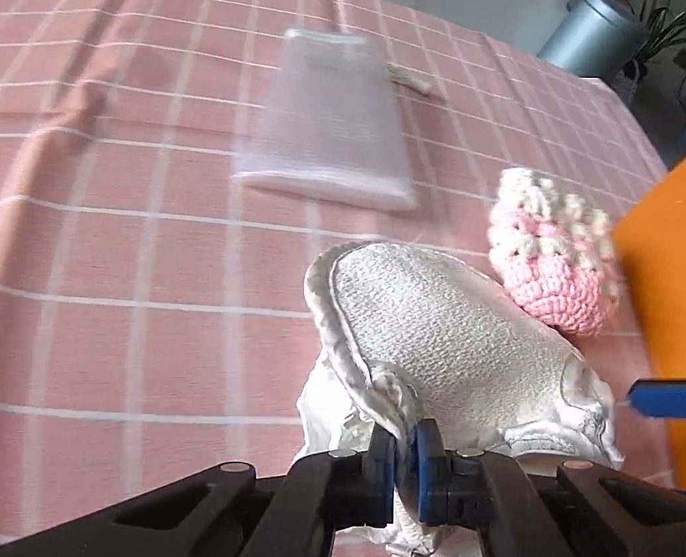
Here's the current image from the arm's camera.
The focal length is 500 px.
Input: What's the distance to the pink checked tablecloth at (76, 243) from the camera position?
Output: 192 mm from the camera.
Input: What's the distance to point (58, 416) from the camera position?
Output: 151 mm from the camera.
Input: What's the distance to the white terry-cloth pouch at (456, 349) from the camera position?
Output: 170 mm from the camera.
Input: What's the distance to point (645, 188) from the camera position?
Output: 411 mm from the camera.
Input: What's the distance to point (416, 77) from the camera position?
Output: 346 mm from the camera.
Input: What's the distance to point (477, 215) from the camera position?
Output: 286 mm from the camera.
